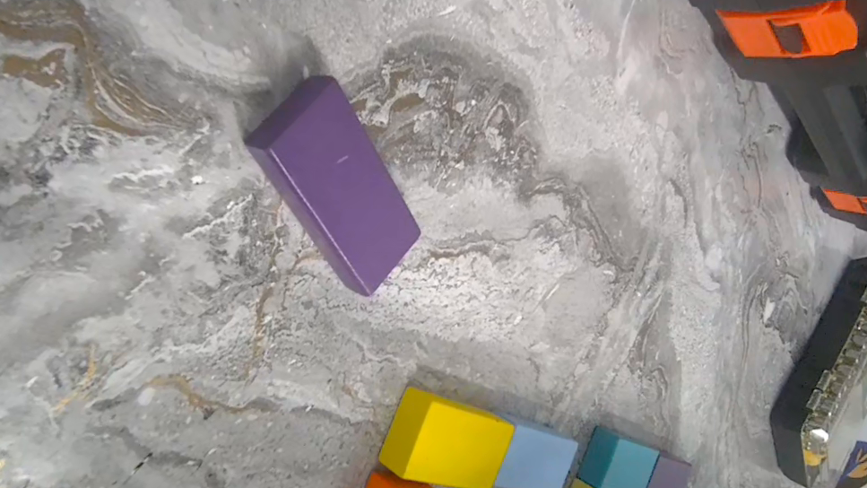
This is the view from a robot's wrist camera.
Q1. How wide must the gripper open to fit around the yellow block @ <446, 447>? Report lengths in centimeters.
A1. ~3.1 centimeters

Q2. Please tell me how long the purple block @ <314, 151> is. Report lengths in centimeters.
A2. ~6.1 centimeters

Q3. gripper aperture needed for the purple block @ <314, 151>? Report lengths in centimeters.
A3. ~3.1 centimeters

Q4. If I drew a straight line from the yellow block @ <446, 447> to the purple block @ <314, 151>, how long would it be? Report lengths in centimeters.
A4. ~12.7 centimeters

